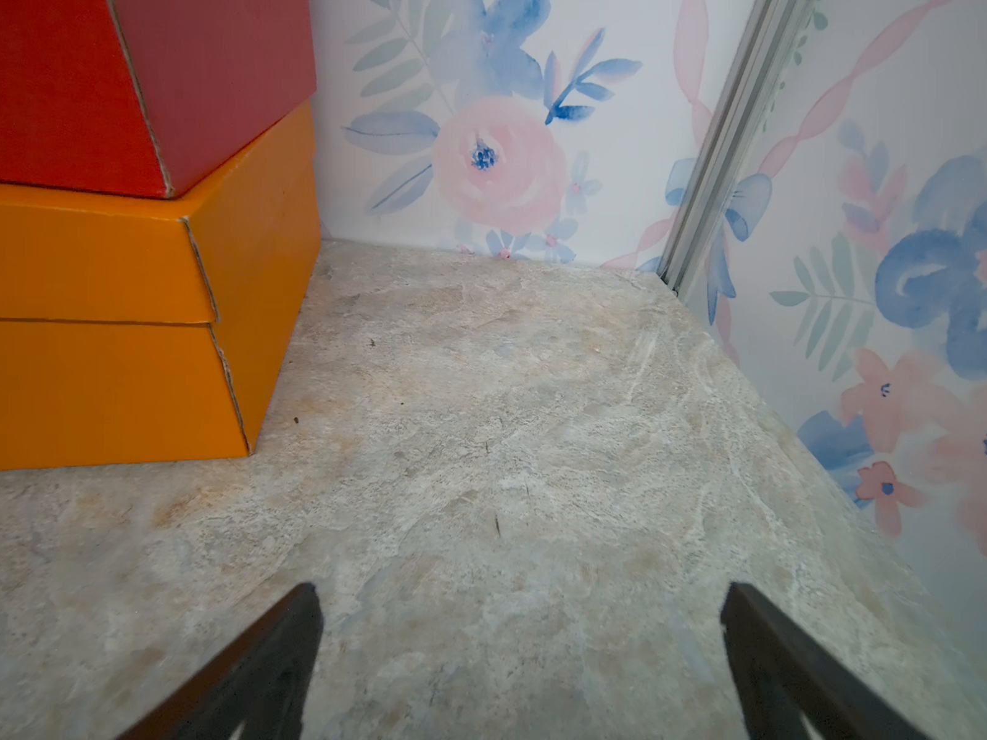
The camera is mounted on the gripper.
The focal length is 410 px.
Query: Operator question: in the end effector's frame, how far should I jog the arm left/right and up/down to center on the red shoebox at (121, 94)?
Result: It's 127 mm to the left and 102 mm up in the gripper's frame.
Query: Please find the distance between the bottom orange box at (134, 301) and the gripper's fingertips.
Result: Around 176 mm, I'd say.
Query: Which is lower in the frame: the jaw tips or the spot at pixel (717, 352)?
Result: In the frame, the jaw tips appear lower than the spot at pixel (717, 352).
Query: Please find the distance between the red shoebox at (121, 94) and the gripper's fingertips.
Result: Around 183 mm, I'd say.
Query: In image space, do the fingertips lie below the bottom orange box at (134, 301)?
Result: Yes.
